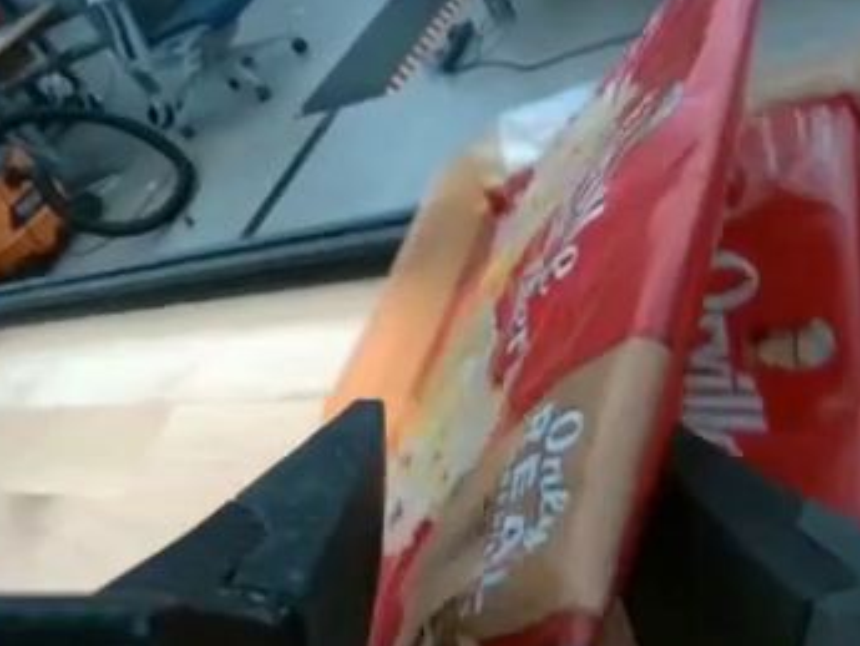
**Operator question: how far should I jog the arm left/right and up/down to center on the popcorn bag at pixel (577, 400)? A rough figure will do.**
8 mm to the right and 15 mm up

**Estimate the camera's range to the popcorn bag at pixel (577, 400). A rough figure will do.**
around 85 mm

